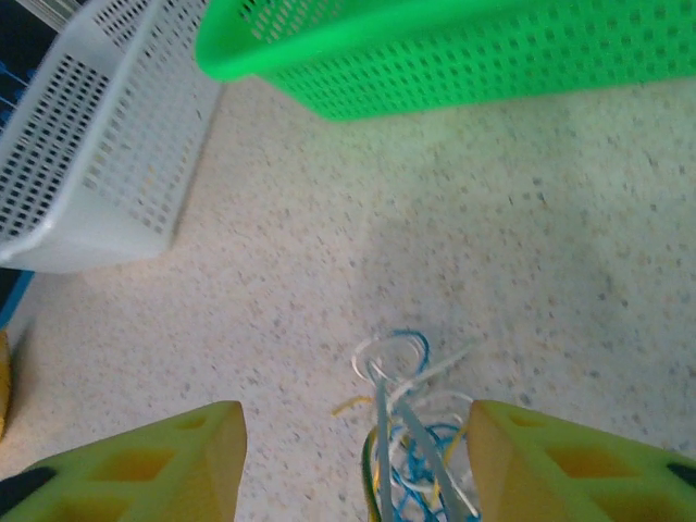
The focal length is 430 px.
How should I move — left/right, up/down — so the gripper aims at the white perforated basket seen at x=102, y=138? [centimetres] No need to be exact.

left by 18; up by 2

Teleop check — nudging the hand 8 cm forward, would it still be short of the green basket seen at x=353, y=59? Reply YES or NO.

YES.

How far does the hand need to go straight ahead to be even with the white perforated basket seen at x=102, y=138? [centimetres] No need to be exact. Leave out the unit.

24

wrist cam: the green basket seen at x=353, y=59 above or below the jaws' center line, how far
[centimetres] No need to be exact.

up by 7

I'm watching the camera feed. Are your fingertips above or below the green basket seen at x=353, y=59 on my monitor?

Below.

